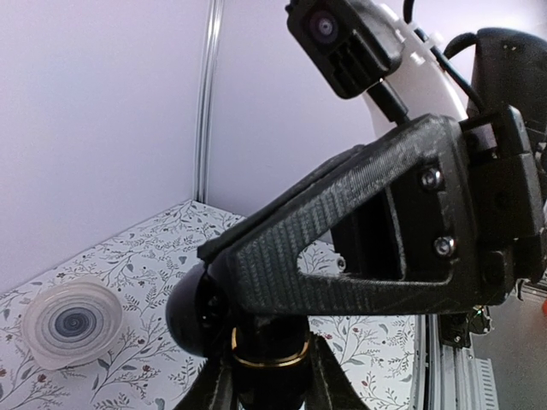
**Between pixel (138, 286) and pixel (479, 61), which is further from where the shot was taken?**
Pixel (138, 286)

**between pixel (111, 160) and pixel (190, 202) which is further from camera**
Pixel (190, 202)

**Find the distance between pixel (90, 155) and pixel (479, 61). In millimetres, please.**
Approximately 656 millimeters

